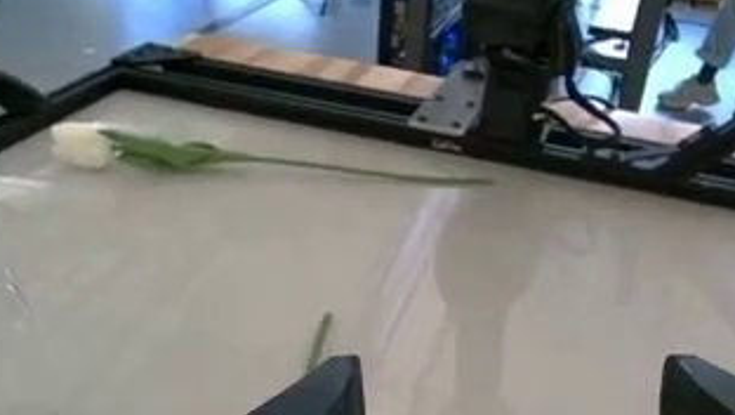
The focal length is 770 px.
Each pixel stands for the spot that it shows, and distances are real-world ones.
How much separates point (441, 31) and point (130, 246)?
1656mm

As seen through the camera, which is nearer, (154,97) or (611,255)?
(611,255)

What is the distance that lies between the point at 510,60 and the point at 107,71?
0.37m

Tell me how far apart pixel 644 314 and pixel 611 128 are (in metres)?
0.25

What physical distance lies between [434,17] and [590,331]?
1.66 metres

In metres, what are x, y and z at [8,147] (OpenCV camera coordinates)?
(-0.272, -0.045, 0.615)

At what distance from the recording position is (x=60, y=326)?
16.92 inches

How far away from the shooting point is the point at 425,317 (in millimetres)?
451

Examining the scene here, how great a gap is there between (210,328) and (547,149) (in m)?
0.33

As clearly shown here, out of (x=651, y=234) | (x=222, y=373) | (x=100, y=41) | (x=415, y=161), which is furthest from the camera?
(x=100, y=41)

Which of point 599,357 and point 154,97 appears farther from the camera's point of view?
point 154,97

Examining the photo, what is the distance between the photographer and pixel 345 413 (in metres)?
0.09

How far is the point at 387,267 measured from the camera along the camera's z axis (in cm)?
49.6

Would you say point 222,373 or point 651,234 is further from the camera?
point 651,234

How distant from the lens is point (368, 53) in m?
3.42

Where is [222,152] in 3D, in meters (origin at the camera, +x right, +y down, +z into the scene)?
(-0.109, -0.042, 0.607)

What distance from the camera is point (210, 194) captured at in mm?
570

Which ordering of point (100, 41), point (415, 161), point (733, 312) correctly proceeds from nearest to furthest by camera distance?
point (733, 312), point (415, 161), point (100, 41)

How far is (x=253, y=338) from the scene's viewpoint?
1.398 ft

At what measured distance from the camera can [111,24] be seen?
3531 millimetres

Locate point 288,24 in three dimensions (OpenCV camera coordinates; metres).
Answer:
(-0.353, -0.845, 3.673)

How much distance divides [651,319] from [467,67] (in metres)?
0.36

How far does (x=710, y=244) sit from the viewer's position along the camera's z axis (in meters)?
0.55
